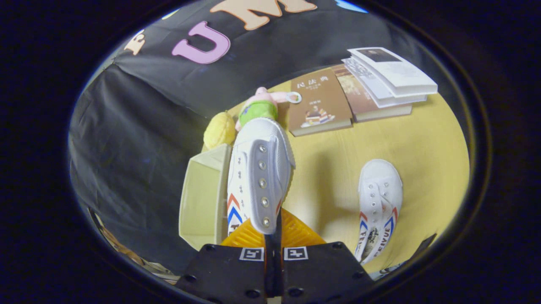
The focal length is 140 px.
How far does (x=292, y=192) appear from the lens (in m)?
0.34

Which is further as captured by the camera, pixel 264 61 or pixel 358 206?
pixel 264 61

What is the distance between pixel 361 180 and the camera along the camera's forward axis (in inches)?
8.31

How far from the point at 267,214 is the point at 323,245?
0.05m

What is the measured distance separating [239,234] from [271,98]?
0.42 m

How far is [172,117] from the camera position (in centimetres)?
72.4

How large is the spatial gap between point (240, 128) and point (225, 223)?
39.4cm

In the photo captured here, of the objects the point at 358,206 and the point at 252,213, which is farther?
the point at 358,206

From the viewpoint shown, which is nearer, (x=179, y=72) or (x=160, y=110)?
(x=179, y=72)

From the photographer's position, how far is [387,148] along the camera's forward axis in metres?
0.23

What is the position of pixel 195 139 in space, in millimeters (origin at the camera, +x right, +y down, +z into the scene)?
(-557, -145, 861)

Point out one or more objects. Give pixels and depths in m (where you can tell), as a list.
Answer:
- held shoe (258, 177)
- open storage box (203, 198): 0.366 m

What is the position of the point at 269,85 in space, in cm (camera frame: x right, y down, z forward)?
(-2.5, -46.4, 68.2)

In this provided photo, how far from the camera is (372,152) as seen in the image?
25.2 cm

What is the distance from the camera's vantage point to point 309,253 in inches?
2.39

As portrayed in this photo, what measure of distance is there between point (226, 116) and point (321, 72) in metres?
0.44

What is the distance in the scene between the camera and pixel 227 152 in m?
0.26

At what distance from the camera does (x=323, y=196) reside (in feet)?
0.94
